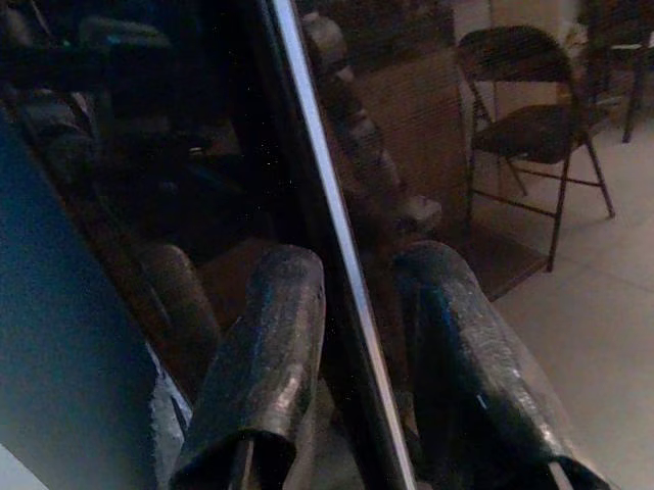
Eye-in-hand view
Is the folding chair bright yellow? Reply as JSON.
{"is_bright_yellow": false, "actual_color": "dark"}

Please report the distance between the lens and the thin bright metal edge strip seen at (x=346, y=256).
0.115 m.

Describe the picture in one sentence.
Two dark gripper fingers are on either side of the bright edge of a glossy dark panel, with a folding chair on a pale floor in the background.

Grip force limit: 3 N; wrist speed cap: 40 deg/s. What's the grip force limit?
3 N

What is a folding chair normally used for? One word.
Sitting

